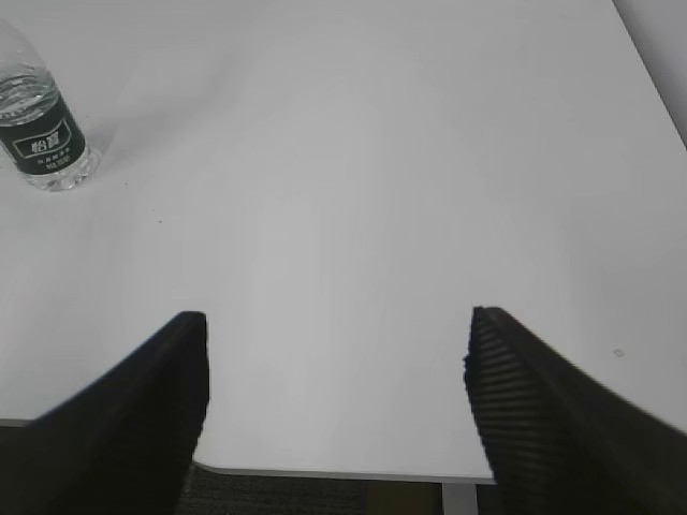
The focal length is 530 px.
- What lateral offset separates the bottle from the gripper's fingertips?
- 21.1 cm left, more or less.
